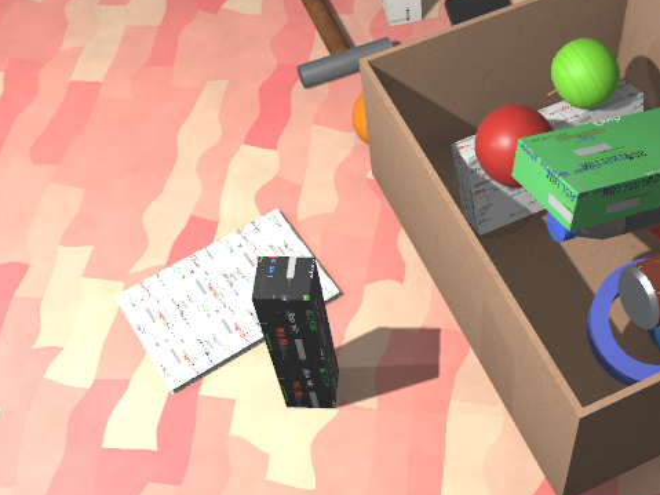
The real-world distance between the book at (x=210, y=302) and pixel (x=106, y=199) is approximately 19 centimeters.
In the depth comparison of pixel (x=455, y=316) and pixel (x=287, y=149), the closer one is pixel (x=455, y=316).
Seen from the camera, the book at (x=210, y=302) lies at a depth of 98 centimeters.
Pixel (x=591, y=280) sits 95 centimeters from the camera.
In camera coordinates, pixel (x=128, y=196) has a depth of 108 centimeters.
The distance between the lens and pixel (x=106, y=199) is 108 centimeters.
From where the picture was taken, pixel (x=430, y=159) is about 106 centimeters away.
